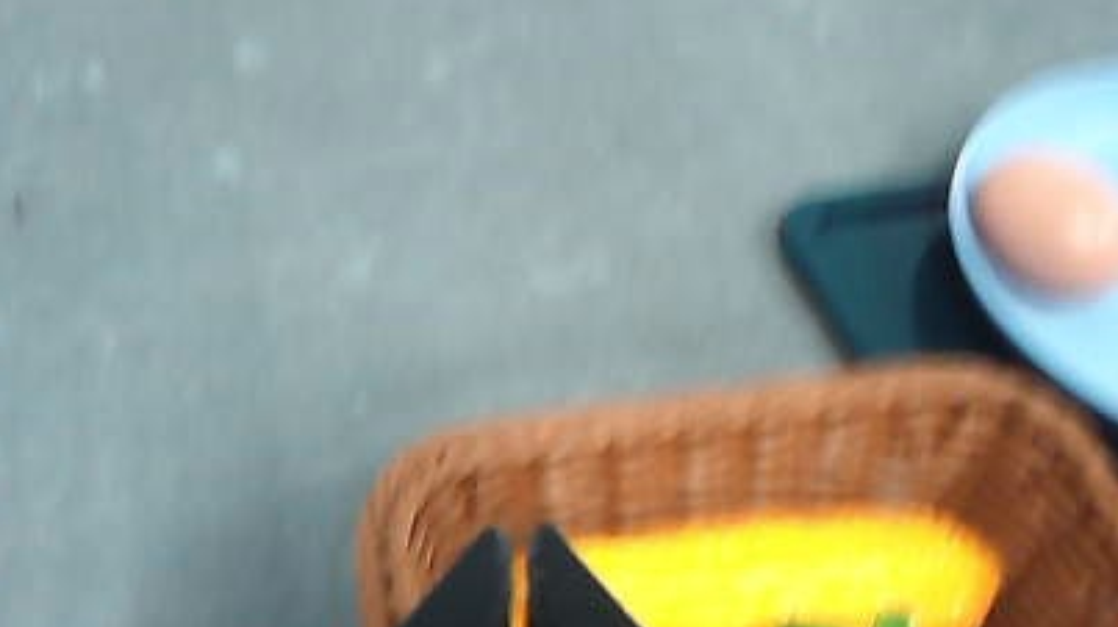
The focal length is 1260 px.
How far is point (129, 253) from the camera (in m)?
0.473
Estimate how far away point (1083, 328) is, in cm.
46.2
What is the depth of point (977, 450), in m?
0.360
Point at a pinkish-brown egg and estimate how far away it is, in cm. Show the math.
Position in the image: (1050, 215)
Edge pixels: (998, 163), (1116, 281)
Span in pixels = sqrt((1116 - 998)^2 + (281 - 163)^2) = 167 px
True span ≈ 6.0 cm
Depth = focal length * true span / span in pixels = 1260 * 6.0 / 167 = 45.3 cm
